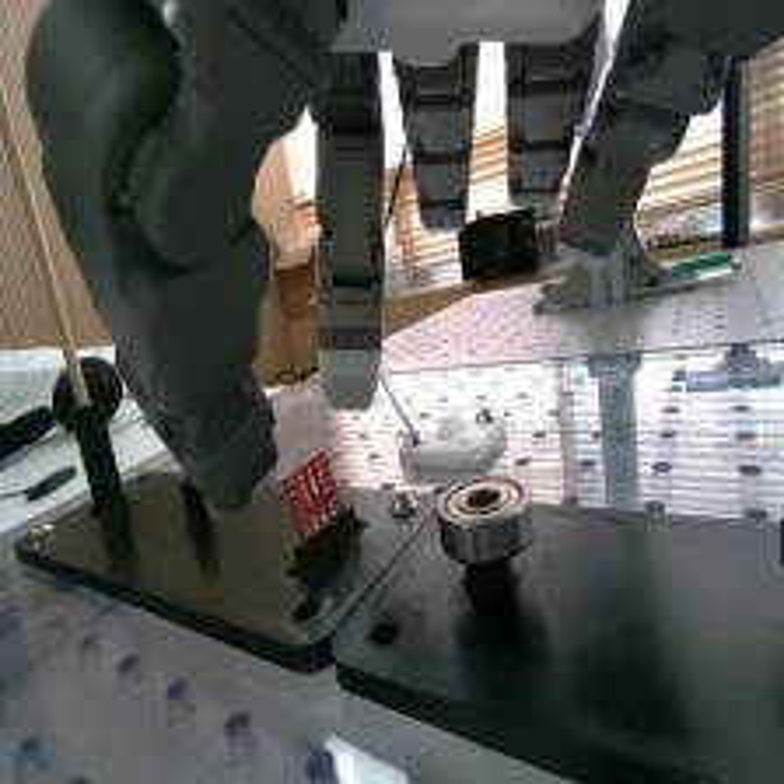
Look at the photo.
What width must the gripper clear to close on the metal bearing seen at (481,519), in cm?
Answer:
2.1
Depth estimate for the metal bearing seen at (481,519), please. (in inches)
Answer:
4.4
